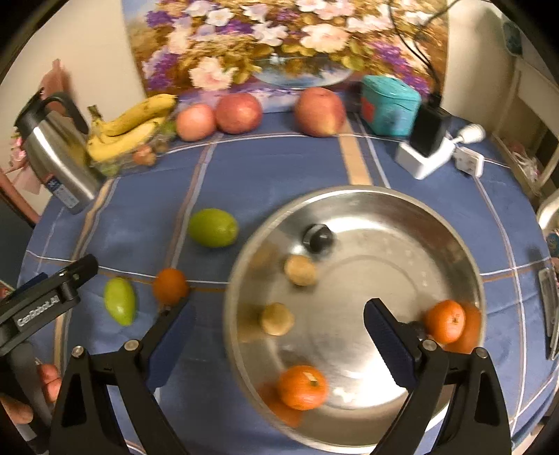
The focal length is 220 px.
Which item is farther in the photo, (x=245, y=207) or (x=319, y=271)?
(x=245, y=207)

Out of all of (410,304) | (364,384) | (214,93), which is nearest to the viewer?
(364,384)

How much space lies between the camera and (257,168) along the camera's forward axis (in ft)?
0.855

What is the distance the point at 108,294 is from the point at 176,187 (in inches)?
6.60

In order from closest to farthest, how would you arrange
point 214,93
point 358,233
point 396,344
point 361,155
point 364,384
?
point 396,344
point 364,384
point 358,233
point 361,155
point 214,93

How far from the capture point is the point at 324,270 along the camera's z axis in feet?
0.626

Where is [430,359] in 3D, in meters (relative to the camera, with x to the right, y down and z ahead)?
(0.056, 0.044, 0.055)

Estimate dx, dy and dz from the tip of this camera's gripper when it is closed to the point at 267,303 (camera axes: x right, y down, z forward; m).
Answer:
(-0.010, 0.017, 0.047)

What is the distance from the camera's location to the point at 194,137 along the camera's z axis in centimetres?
30.5

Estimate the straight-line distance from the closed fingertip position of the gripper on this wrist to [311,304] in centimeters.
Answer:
5.8

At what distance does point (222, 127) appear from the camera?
0.300m

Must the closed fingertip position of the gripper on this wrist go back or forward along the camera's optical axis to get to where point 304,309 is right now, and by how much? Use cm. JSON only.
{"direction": "forward", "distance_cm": 4.6}

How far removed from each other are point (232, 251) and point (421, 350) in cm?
18.2

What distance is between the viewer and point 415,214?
180mm

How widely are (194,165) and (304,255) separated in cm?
21.1

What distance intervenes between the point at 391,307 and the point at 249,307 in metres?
0.125

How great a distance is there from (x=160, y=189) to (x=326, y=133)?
248 mm

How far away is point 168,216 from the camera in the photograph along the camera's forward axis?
0.243 metres

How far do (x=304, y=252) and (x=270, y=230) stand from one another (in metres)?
0.041

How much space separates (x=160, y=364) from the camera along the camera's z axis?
64mm

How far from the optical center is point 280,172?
25.2 cm

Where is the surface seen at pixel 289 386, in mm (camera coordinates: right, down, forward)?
(8, 101, 124)

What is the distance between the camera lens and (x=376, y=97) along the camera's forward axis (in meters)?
0.230

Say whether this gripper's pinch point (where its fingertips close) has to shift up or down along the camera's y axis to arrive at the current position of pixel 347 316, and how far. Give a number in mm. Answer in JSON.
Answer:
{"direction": "down", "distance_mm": 29}

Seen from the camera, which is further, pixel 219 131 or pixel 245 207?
pixel 219 131

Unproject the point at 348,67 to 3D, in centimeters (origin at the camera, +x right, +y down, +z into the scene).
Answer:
(11.6, -28.7, 25.4)
